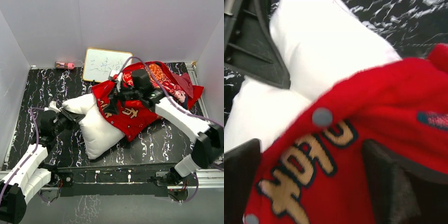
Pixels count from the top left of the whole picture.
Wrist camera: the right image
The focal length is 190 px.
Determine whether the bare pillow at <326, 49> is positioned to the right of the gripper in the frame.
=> yes
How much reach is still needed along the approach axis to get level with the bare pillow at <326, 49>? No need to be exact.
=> roughly 3 inches
